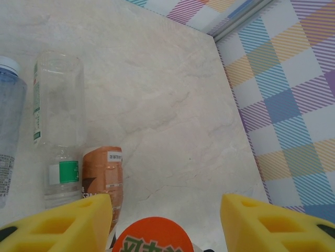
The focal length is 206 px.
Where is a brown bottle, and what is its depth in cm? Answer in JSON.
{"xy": [102, 178], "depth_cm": 27.1}
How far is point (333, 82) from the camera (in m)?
0.555
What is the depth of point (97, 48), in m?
0.408
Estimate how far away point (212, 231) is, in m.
0.451
